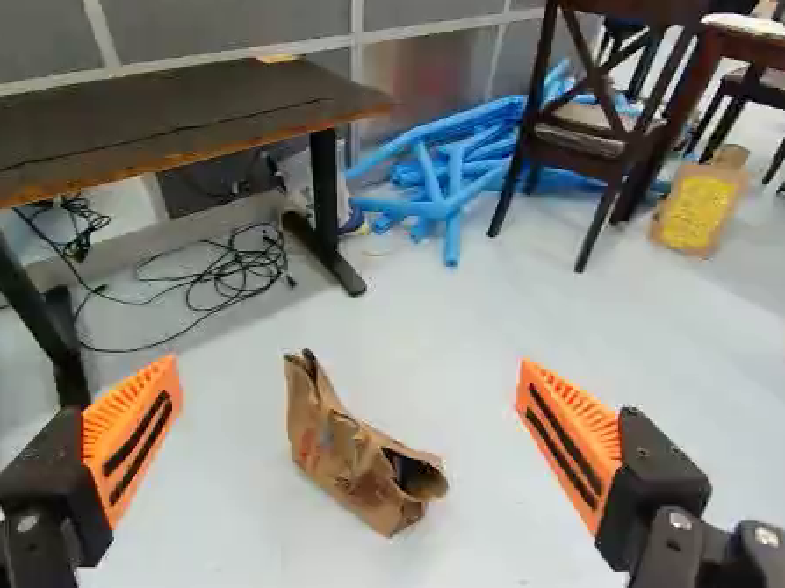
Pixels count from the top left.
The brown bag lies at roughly 2.8 feet from the camera.
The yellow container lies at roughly 5.2 feet from the camera.
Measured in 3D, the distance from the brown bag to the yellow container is 5.4 feet.
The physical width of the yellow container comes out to 0.8 feet.
